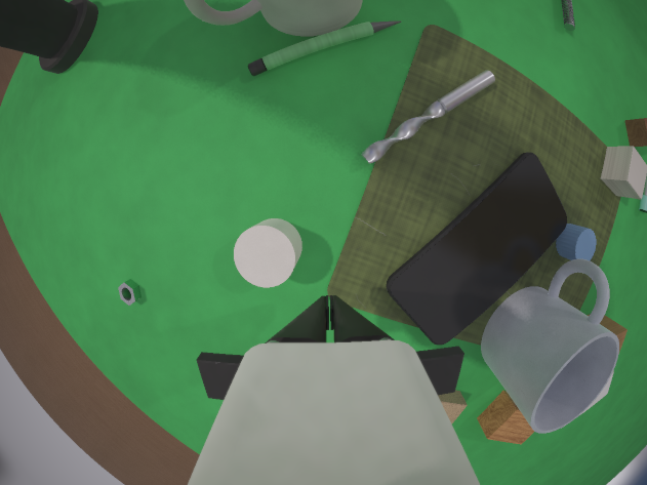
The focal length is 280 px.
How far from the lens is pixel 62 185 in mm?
192

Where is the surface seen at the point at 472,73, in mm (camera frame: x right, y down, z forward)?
(107, -123, 155)

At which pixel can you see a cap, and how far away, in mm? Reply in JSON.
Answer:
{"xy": [268, 252], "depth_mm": 160}

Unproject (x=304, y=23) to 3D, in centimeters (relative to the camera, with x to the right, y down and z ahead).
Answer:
(-1.3, -14.2, 14.0)

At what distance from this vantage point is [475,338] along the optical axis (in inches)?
7.81

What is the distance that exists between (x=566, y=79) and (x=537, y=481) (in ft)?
2.094

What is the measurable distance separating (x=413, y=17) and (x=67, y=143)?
0.333 metres

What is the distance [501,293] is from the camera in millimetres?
180

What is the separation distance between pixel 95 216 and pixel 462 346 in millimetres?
347

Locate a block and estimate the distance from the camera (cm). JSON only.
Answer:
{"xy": [504, 421], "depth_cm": 18.5}

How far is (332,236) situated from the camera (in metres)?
0.189

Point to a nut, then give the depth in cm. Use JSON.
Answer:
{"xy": [126, 294], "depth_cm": 20.5}

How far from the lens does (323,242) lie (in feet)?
0.623

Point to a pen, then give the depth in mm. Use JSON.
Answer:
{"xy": [317, 45], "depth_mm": 152}

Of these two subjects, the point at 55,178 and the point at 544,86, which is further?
the point at 55,178

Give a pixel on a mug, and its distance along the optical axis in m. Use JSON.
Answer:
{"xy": [547, 345], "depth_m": 0.126}

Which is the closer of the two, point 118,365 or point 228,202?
point 228,202

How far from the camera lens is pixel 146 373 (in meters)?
0.231

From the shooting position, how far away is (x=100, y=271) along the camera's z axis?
208 millimetres

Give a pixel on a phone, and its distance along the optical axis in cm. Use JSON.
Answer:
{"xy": [480, 251], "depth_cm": 17.5}

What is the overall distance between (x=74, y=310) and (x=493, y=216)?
1.385 ft

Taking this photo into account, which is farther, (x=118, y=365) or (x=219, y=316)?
(x=118, y=365)

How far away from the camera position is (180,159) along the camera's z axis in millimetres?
182
